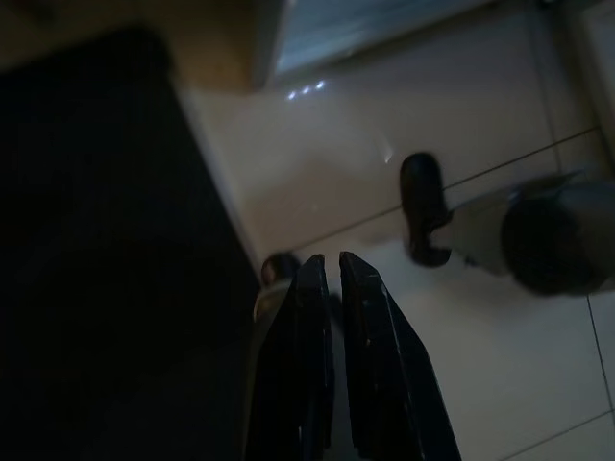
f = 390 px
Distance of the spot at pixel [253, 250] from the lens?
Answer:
About 24.3 in.
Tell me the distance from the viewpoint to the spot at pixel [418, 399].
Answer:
About 2.5 in.
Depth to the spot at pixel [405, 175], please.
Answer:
About 24.2 in.
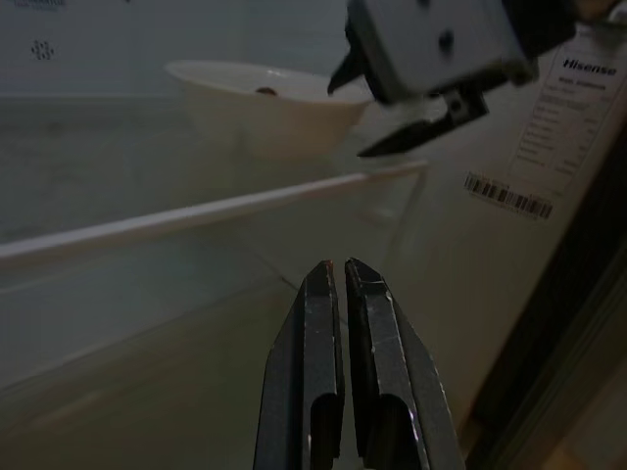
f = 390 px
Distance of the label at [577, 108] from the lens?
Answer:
About 10.2 in.
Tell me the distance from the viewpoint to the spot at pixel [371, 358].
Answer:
About 2.8 in.
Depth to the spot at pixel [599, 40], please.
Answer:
About 9.4 in.
